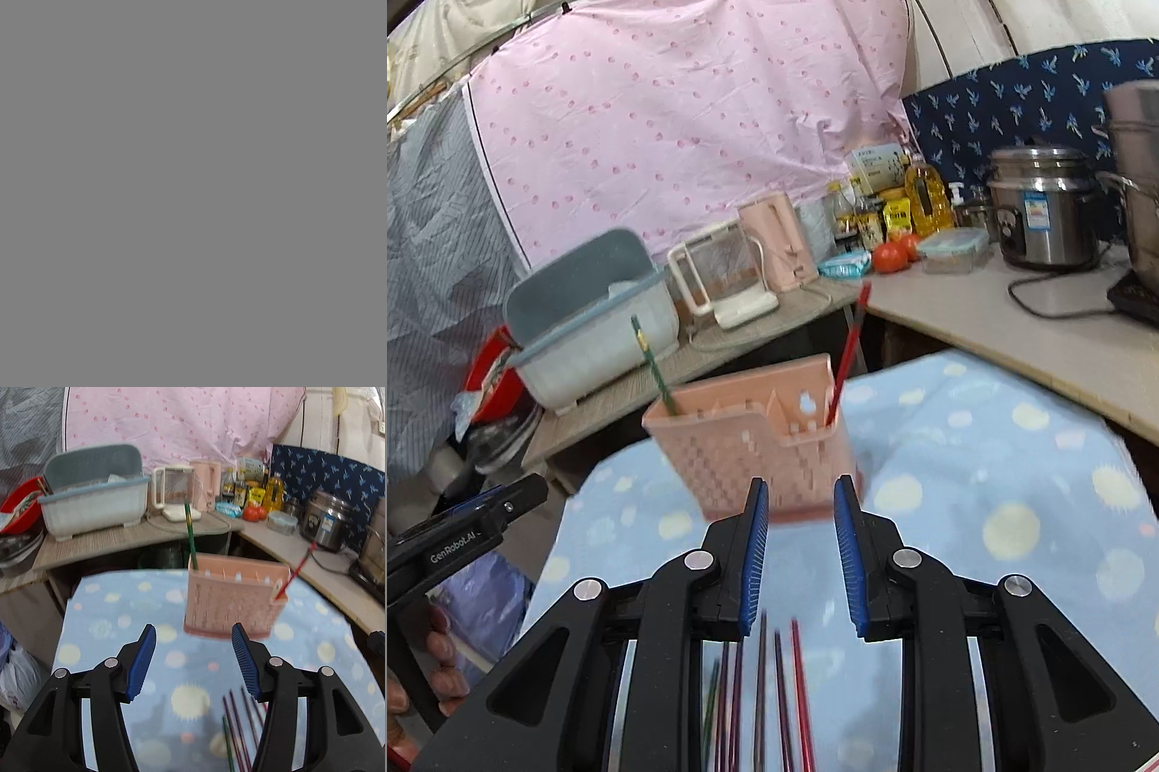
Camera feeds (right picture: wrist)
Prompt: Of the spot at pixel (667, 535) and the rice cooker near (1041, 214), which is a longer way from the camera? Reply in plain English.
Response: The rice cooker near (1041, 214) is the more distant one.

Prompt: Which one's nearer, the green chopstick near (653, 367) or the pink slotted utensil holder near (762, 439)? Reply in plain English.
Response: The pink slotted utensil holder is the nearer one.

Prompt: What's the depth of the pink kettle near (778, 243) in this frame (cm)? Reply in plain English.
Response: About 84.0 cm.

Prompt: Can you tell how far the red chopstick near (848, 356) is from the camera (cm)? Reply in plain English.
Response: Depth: 31.5 cm.

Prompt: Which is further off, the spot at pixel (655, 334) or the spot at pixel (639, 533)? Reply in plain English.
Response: The spot at pixel (655, 334), I'd say.

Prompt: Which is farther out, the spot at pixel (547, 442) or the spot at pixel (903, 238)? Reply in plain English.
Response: The spot at pixel (903, 238), by depth.

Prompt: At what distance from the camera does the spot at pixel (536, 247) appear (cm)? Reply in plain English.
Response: Roughly 80.1 cm.

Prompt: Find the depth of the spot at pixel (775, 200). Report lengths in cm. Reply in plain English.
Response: 77.1 cm.

